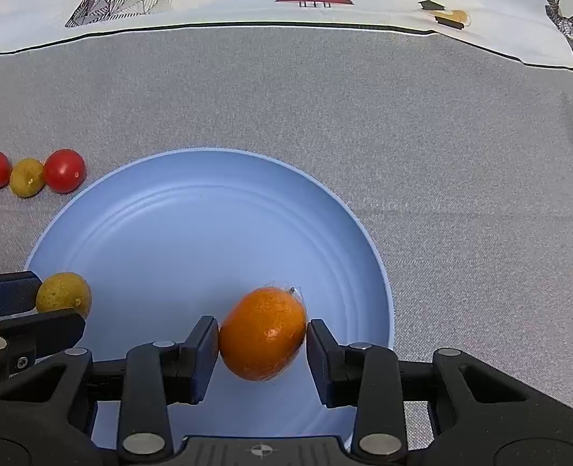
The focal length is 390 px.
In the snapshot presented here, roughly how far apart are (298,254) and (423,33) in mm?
276

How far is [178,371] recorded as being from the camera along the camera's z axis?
0.308 ft

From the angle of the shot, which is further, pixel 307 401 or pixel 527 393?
pixel 307 401

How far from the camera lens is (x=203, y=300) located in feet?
0.70

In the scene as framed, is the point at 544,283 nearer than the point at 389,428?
No

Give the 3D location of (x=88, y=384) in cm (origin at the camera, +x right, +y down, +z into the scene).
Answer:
(-4.5, 3.5, 7.9)

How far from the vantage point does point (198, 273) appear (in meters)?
0.22

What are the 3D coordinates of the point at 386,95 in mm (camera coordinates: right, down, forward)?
(82, -111, 306)

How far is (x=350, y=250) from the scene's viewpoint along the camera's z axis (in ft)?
0.72

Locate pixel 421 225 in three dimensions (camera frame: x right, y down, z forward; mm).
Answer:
(88, -5, 250)

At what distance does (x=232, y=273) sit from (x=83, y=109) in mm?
196

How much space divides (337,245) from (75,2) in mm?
429

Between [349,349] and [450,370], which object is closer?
[450,370]

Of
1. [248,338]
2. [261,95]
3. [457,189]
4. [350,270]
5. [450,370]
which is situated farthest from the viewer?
[261,95]

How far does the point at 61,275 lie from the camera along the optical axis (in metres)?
0.16

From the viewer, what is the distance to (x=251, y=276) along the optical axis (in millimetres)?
222

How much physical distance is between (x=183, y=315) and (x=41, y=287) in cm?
8.0

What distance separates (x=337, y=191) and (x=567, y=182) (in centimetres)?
20.3

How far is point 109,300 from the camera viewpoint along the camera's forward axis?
209 millimetres

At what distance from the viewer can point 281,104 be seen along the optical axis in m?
0.30

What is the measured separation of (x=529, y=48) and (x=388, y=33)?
0.19 metres

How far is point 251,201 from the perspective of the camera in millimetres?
240

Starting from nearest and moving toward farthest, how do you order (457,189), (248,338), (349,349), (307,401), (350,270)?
1. (349,349)
2. (248,338)
3. (307,401)
4. (350,270)
5. (457,189)
